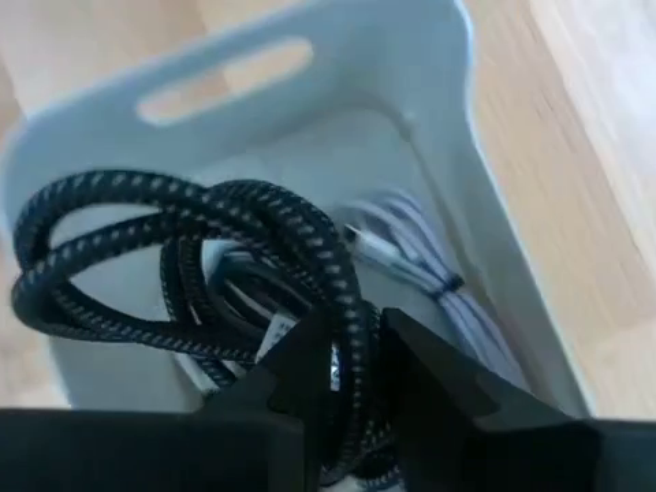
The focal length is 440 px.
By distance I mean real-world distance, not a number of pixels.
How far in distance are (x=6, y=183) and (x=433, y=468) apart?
0.125 metres

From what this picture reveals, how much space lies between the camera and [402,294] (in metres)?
0.188

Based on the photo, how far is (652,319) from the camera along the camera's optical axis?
195mm

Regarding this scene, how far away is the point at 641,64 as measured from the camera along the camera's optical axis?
20.3 cm

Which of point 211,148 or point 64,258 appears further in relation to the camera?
point 211,148

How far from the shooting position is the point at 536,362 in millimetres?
187

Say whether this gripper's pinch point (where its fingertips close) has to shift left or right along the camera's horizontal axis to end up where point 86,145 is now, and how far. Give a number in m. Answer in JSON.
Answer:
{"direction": "left", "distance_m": 0.083}

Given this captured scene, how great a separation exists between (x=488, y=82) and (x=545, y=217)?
0.067m

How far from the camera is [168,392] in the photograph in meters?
0.190

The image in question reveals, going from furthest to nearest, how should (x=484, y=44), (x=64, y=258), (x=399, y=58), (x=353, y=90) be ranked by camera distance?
(x=484, y=44)
(x=353, y=90)
(x=399, y=58)
(x=64, y=258)

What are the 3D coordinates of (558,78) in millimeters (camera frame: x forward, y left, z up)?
(203, -104, 76)

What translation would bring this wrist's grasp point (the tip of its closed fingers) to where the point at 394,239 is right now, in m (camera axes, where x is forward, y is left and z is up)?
(0.076, -0.021, 0.022)

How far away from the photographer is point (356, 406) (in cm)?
9.3

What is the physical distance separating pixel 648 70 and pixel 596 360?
0.434ft

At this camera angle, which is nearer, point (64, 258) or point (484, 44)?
point (64, 258)

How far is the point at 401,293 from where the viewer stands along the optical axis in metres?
0.188

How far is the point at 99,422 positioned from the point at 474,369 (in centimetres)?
5.7

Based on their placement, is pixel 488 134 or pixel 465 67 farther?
pixel 488 134

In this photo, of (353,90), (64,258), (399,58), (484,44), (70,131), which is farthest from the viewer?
(484,44)

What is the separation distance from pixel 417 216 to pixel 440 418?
13.2cm

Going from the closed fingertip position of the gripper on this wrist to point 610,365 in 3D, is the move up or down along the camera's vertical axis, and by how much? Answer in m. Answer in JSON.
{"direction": "down", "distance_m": 0.032}

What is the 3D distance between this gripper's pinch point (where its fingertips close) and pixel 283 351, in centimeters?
3.5

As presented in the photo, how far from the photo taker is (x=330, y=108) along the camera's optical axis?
0.193 meters

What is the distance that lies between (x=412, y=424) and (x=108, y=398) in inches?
6.37

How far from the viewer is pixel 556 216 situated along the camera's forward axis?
198 mm

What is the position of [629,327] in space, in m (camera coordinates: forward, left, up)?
(0.195, -0.131, -0.035)

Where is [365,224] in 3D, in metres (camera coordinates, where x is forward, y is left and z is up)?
(0.188, -0.016, 0.009)
